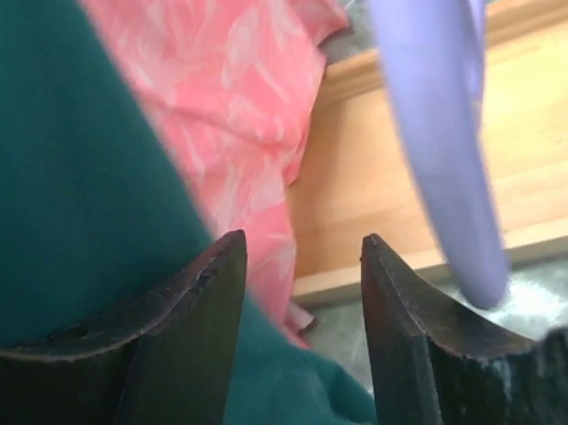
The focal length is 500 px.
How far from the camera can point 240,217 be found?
41.9 cm

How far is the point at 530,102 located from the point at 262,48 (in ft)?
0.848

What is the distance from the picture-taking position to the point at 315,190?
1.782ft

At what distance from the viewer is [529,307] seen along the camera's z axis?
0.410m

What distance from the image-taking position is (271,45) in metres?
0.472

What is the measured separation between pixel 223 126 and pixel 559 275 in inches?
11.99

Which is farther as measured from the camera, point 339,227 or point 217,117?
point 339,227

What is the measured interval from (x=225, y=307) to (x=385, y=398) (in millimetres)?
45

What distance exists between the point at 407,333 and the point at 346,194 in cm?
45.1

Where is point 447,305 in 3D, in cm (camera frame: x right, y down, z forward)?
(3.0, 1.7, 9.0)

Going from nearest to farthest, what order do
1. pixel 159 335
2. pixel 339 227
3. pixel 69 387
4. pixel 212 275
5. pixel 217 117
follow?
pixel 69 387, pixel 159 335, pixel 212 275, pixel 217 117, pixel 339 227

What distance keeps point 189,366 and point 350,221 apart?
16.82 inches

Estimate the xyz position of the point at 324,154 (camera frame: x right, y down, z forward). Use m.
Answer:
(0.045, -0.065, 0.550)

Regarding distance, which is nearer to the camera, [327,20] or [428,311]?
[428,311]

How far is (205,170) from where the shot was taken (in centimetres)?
38.4

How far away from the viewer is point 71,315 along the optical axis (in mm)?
121

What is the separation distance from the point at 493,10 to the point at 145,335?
0.478 metres

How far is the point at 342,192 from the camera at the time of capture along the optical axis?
20.74 inches

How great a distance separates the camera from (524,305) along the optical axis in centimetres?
41.2

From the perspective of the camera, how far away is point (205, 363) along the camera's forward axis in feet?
0.346

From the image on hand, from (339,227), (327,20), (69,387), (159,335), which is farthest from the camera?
(327,20)

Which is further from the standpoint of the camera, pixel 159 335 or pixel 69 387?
pixel 159 335

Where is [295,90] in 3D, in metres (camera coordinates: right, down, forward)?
(0.011, -0.119, 0.483)
